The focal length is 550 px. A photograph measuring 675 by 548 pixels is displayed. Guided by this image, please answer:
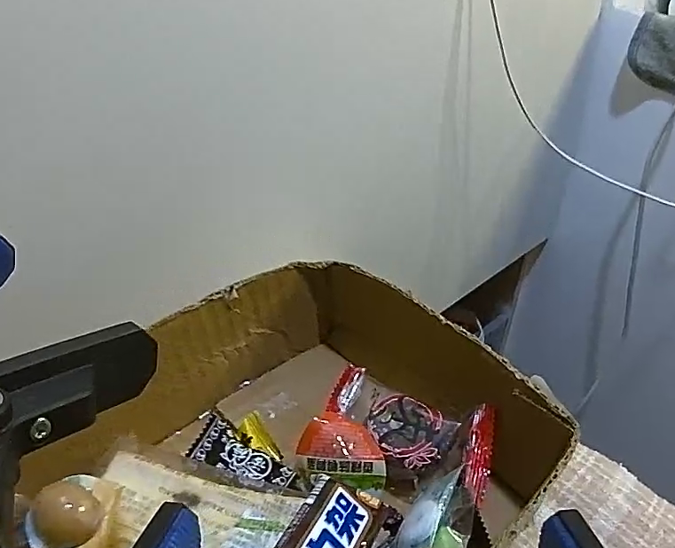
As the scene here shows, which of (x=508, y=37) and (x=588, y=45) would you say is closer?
(x=508, y=37)

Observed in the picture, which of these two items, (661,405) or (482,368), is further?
(661,405)

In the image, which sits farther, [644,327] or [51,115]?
[644,327]

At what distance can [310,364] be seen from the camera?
0.306 meters

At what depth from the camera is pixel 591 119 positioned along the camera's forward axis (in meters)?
0.580

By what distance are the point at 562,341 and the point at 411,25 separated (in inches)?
21.54

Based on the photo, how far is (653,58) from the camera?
0.480 metres

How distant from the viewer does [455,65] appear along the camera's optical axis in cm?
38.7

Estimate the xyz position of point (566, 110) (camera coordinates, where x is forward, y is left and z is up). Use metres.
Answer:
(0.551, -0.247, 0.190)

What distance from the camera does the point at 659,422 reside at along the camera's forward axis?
63.8 cm

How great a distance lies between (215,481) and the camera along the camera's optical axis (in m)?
0.210

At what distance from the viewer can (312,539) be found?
0.163m

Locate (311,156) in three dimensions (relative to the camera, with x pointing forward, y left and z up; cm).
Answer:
(33.4, 1.6, 7.3)

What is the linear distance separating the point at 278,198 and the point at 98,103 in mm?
135

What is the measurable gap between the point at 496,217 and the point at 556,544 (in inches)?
18.93

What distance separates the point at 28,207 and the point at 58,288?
4.7 centimetres

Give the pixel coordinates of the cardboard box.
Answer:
(549,468)

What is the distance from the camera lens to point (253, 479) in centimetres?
21.4
